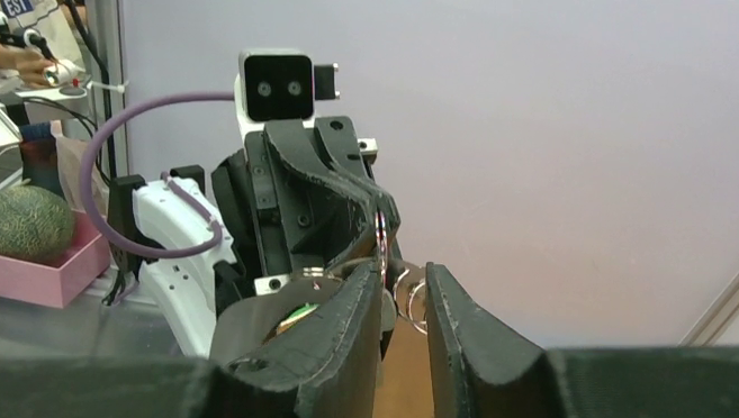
Camera distance of the spot at (687, 269)? Report lengths in cm. A rough figure will do.
Maybe 78 cm.

is the spot at (255, 359) further away than 4.3 cm from cam
yes

Assess if the spot at (317, 143) is at a larger distance from the camera than the spot at (603, 324).
no

Checking: how far is the spot at (511, 335) from my camera right now? Report lengths in cm. A rough figure will do.
It's about 9 cm away.

Tell which is farther away: the spot at (307, 155) or the spot at (488, 290).
That would be the spot at (488, 290).

Find the real distance, not the image one, between the spot at (687, 269) and the spot at (511, 335). Report lengths in cm. A rough figure will do.
87 cm or so.

